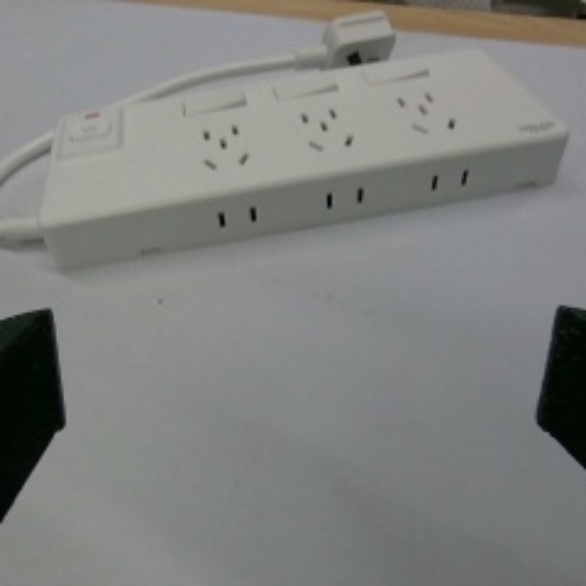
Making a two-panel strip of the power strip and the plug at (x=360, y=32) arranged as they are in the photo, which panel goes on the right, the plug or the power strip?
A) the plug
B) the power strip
A
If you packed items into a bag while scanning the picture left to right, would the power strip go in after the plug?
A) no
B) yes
A
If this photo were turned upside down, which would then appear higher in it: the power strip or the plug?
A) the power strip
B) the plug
A
